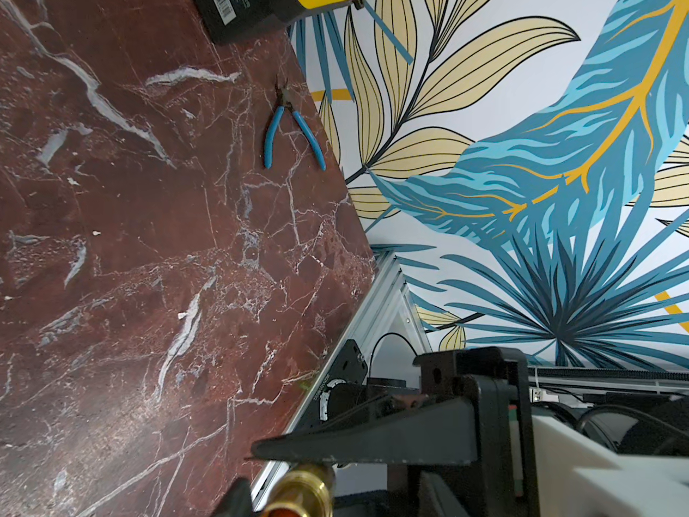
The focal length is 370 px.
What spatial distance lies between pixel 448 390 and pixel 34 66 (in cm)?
36.4

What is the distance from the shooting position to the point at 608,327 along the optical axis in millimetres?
616

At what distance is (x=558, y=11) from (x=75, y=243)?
0.549m

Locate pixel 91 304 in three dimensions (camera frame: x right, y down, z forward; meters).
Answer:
(-0.208, 0.036, 0.294)

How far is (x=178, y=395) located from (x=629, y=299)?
0.651m

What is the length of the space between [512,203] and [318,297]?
32.9 cm

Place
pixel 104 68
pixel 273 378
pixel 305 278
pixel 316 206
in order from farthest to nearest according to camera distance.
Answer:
pixel 316 206, pixel 305 278, pixel 273 378, pixel 104 68

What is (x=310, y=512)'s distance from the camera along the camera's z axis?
0.088 meters

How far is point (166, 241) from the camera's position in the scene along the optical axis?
0.354 meters

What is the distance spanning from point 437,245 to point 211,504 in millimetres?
516

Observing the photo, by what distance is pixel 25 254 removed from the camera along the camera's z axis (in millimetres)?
264

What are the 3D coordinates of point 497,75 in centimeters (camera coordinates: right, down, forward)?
(20.1, -22.4, 50.3)

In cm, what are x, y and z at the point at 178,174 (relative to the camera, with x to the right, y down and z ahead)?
(-16.8, -7.9, 37.3)

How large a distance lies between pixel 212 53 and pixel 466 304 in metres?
0.577

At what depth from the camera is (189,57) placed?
0.398m

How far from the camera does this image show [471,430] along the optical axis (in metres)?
0.130

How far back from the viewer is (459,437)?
12.9 cm

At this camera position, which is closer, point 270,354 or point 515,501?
point 515,501

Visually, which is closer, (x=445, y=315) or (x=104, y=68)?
(x=104, y=68)

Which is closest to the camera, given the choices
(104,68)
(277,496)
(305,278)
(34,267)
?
(277,496)

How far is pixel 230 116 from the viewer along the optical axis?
43.6 centimetres

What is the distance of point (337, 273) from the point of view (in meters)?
0.581

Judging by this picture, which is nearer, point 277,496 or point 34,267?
point 277,496
